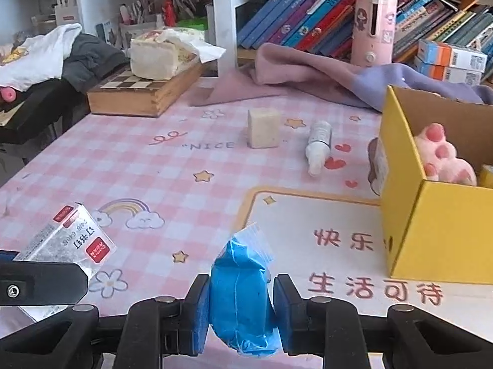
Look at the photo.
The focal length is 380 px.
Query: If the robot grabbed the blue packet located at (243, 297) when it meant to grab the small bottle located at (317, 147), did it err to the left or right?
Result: left
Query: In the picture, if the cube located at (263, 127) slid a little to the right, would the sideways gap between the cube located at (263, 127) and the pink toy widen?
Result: no
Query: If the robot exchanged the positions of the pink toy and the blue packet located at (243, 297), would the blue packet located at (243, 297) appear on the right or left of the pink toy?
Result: right
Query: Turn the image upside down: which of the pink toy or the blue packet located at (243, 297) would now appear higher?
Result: the blue packet
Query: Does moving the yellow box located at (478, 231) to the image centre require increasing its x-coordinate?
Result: no
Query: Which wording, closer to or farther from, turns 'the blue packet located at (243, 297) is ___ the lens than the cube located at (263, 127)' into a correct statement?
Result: closer to
